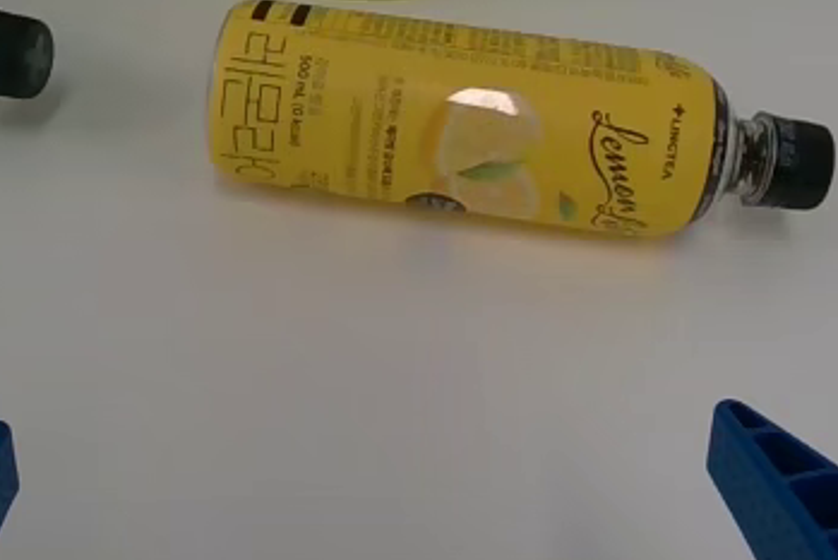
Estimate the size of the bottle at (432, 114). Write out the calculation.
Real size ≈ 20.4 cm
Opposite edges: (211, 84), (832, 170)
Size in pixels = √((832 − 211)² + (170 − 84)²) = 627 px
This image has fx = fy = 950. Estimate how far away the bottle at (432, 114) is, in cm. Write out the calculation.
Depth = focal length × real size ÷ size in pixels = 950 × 20.4 ÷ 627 = 30.9 cm
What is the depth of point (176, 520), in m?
0.244
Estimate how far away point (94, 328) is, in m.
0.290
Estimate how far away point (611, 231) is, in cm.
31.8
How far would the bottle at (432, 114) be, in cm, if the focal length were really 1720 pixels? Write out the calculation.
Depth = focal length × real size ÷ size in pixels = 1720 × 20.4 ÷ 627 = 56.0 cm
